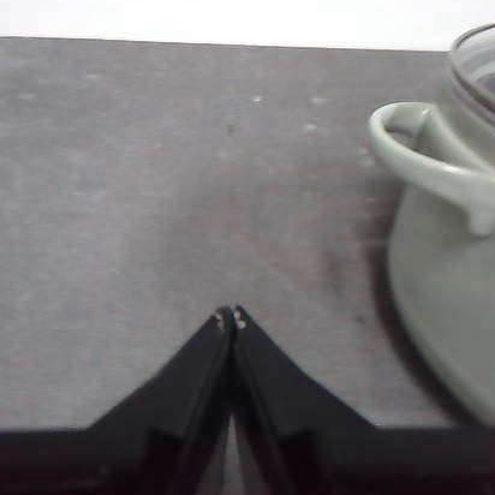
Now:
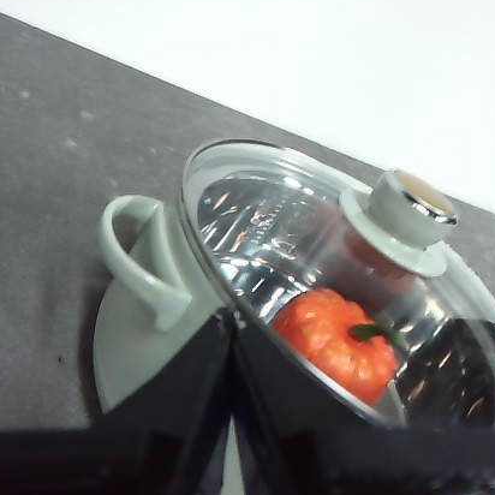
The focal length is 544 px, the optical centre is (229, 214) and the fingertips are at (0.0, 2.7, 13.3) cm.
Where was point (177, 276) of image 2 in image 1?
[482, 164]
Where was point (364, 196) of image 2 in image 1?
out of view
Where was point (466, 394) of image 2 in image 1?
out of view
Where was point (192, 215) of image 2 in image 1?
[483, 92]
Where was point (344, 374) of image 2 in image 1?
out of view
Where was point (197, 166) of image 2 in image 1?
[465, 59]
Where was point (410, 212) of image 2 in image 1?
out of view
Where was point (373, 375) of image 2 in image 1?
out of view
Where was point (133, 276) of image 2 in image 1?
[428, 170]
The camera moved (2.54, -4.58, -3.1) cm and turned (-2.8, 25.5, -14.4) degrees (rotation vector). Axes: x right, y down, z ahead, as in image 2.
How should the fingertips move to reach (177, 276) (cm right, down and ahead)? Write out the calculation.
Same point in image 1: (482, 164)
Lens distortion: small
Corrected for the turn = (482, 164) rotated by (2.8, -25.5, 14.4) degrees = (233, 173)
Shift in y = 173 - 276 = -103 px
Pixels from centre = 173 - 214 = -41 px
Depth = (focal length × move down - pixels from centre × move ahead) / shift = (544 × (-4.58) - (-41) × (-3.1)) / (-103) = (-2491.52 - 127.1) / (-103) = -2618.62 / (-103) = 25.4 cm
Right of the camera = (x - centre x) × depth / focal length = (177 - 229) × 25.4 / 544 = -2.4 cm
Down from the camera = (y - centre y) × depth / focal length = (276 - 214) × 25.4 / 544 = 2.9 cm
Offset = (right, down, depth) - fingertips = (-2.4, 2.9, 25.4) - (0.0, 2.7, 13.3) = (-2.4, 0.2, 12.1) cm
If I closed now, would that point be between the fingertips? no
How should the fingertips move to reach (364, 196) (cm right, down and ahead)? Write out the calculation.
Same point in image 1: out of view, so can't triangulate
Depth ≈ 30.9 cm
Right of the camera = (x - centre x) × depth / focal length = (364 - 229) × 30.9 / 544 = 7.7 cm
Down from the camera = (y - centre y) × depth / focal length = (196 - 214) × 30.9 / 544 = -1.0 cm
Offset = (right, down, depth) - fingertips = (7.7, -1.0, 30.9) - (0.0, 2.7, 13.3) = (7.7, -3.7, 17.6) cm
If I closed now, would that point be between the fingertips? no
